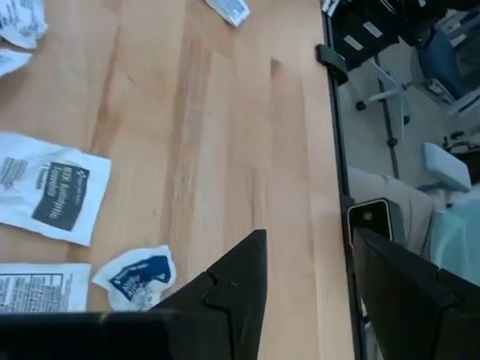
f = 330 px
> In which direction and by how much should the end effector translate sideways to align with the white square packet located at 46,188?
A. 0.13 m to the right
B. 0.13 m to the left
B
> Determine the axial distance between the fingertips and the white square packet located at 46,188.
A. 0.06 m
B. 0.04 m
A
